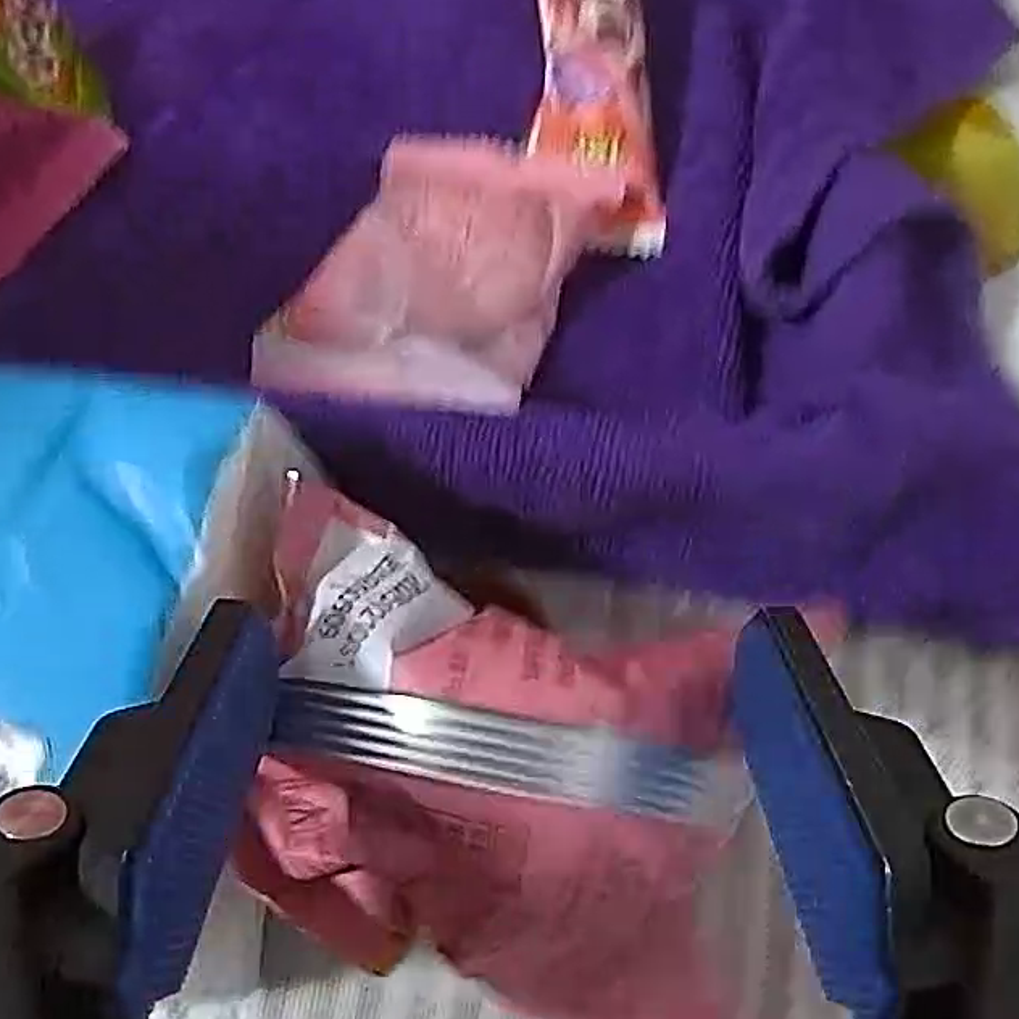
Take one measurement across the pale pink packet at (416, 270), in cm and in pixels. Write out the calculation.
True span: about 4.3 cm
Opposite edges: (344, 235), (548, 336)
Span in the image = sqrt((548 - 344)^2 + (336 - 235)^2) = 228 px
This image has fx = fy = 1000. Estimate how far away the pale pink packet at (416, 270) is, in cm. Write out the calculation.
Depth = focal length * true span / span in the image = 1000 * 4.3 / 228 = 18.9 cm
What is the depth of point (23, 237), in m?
0.238
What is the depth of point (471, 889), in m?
0.109
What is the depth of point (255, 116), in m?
0.258
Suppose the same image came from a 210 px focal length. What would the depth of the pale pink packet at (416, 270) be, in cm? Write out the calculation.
Depth = focal length * true span / span in the image = 210 * 4.3 / 228 = 4.0 cm
